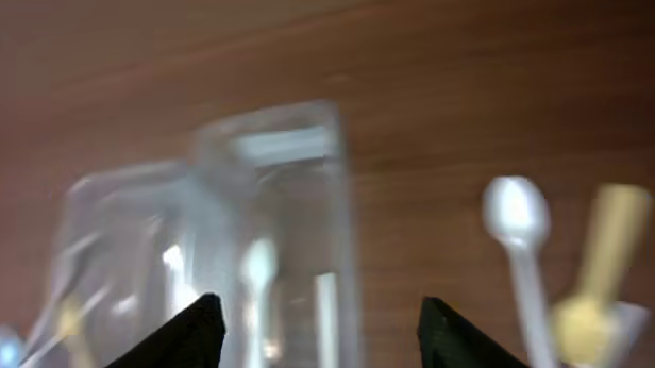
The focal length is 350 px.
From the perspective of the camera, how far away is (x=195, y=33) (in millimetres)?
505

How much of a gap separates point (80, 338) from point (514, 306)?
457 mm

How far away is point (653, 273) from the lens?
0.28 metres

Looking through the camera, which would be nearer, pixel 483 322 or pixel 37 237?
pixel 483 322

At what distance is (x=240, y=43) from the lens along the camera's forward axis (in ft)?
1.57

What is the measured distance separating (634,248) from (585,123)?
12.1 cm

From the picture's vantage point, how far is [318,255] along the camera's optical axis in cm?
35.2

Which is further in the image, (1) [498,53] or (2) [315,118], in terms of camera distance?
(1) [498,53]

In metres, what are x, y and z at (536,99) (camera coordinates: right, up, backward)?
(0.215, 0.087, -0.357)

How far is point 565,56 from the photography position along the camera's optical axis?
1.197ft

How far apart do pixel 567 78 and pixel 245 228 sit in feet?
1.23

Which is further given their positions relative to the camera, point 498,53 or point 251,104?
point 251,104

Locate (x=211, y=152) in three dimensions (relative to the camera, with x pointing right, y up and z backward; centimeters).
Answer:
(-10.8, 2.9, -31.9)

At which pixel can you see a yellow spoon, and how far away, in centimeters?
(605, 234), 29.7 centimeters

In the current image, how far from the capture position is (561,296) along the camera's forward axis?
0.29 metres

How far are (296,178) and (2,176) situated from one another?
46.9 centimetres

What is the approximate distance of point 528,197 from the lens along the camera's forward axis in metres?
0.31

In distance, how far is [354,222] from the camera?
1.171 feet

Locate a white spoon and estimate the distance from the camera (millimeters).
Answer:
[516, 216], 312 millimeters
